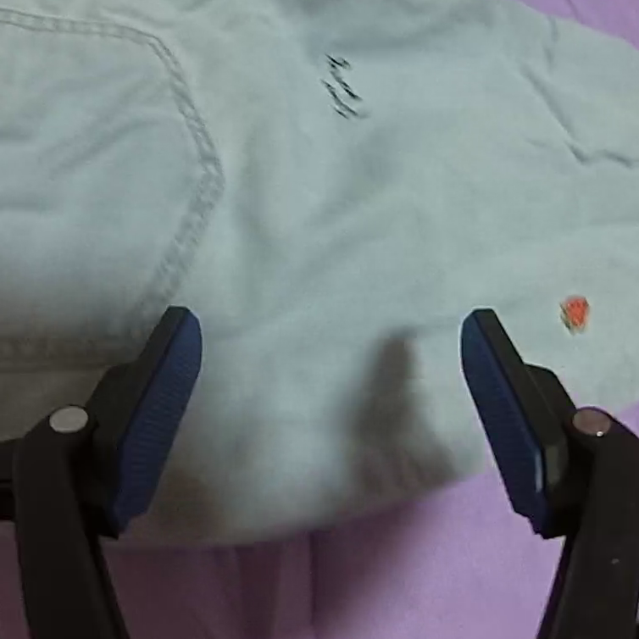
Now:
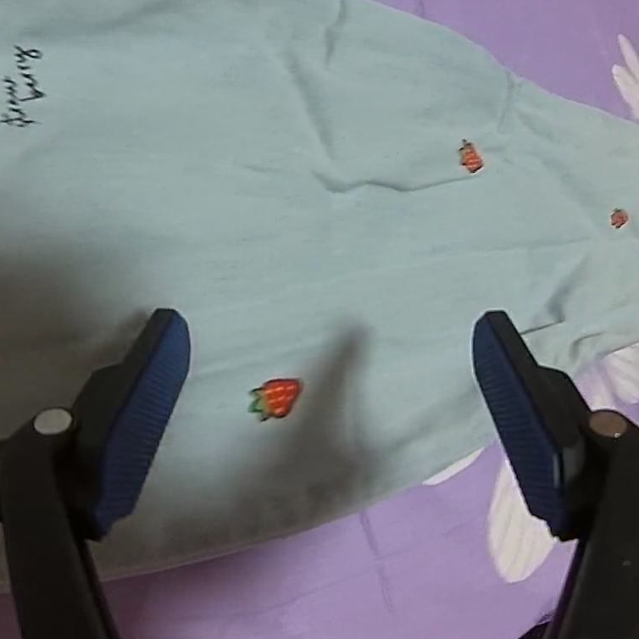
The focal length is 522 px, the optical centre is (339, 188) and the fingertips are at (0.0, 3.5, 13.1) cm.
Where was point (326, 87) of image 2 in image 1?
[556, 89]
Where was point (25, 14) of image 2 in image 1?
[335, 30]
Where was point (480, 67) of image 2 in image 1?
out of view
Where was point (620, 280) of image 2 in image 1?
out of view
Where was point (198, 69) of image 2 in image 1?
[463, 78]
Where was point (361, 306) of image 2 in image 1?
[613, 249]
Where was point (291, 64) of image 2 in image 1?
[526, 73]
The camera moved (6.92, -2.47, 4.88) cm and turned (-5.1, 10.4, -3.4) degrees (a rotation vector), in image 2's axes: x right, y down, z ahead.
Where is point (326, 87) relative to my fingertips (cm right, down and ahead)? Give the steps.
In image 1: (556, 89)
Lens distortion: too large to triangulate
Depth by eye ≈ 20.3 cm
Right of the camera = (x - centre x) · depth / focal length = (326 - 339) · 20.3 / 522 = -0.5 cm
Down from the camera = (y - centre y) · depth / focal length = (87 - 188) · 20.3 / 522 = -3.9 cm
Offset = (right, down, depth) - fingertips = (-0.5, -3.9, 20.3) - (0.0, 3.5, 13.1) = (-0.5, -7.4, 7.2) cm
Between the fingers? no
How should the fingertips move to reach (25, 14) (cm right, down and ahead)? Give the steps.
In image 1: (335, 30)
Lens distortion: too large to triangulate
Depth by eye ≈ 13.3 cm
Right of the camera ≈ -9.7 cm
Down from the camera ≈ -5.3 cm
Offset = (right, down, depth) - fingertips = (-9.7, -5.3, 13.3) - (0.0, 3.5, 13.1) = (-9.7, -8.8, 0.2) cm
Between the fingers? no
